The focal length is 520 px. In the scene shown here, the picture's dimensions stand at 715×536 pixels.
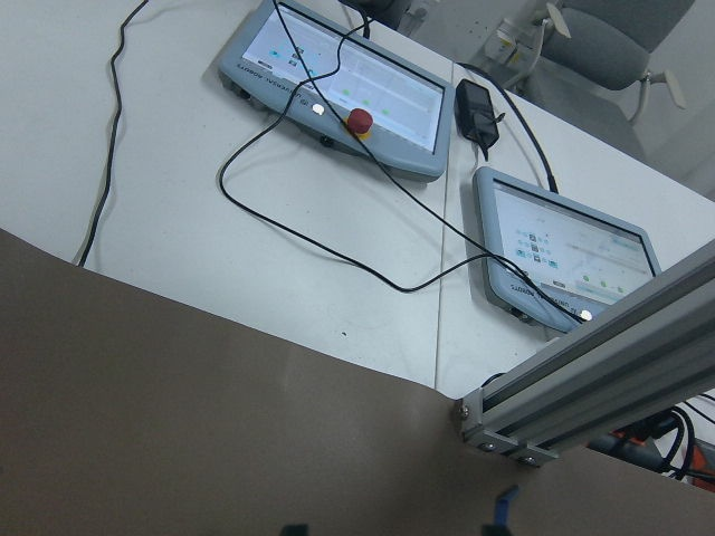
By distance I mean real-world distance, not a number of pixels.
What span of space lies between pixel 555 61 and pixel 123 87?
71.88 inches

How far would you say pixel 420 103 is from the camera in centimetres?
72.5

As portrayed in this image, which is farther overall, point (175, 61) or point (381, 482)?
point (175, 61)

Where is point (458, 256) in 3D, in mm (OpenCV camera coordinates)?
(121, -18, 624)

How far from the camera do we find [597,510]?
1.213 feet

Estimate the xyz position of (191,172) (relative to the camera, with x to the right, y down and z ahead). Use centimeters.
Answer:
(-16.9, -10.0, 52.6)

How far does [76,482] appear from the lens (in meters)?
0.25

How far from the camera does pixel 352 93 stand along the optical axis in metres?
0.67

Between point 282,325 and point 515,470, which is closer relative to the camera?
point 515,470

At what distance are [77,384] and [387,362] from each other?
0.28m

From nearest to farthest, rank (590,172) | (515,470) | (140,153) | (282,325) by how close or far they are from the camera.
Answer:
(515,470), (282,325), (140,153), (590,172)

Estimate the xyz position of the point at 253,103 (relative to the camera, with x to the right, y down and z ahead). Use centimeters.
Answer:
(-12.6, -20.1, 62.3)

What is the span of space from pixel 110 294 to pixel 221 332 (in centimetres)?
6.8

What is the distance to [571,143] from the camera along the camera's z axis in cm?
91.5

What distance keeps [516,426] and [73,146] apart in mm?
451

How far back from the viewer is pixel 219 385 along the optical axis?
305 millimetres

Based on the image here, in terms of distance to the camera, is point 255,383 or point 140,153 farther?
point 140,153

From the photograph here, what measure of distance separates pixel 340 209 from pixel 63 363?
0.36 metres

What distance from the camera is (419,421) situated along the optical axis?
347mm

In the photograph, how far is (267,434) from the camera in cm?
30.1

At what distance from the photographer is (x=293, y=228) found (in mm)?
542

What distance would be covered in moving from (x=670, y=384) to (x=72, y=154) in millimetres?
502

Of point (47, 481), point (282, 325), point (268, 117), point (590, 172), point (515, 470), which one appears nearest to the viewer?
point (47, 481)
